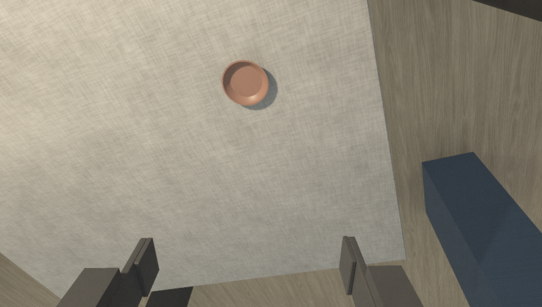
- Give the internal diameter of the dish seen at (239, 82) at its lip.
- 6.0 cm
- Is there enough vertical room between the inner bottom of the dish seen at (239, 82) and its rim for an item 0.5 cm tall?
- Yes
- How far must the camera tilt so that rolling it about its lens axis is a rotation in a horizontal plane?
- 35°
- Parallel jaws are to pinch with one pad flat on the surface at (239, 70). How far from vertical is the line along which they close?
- 1°
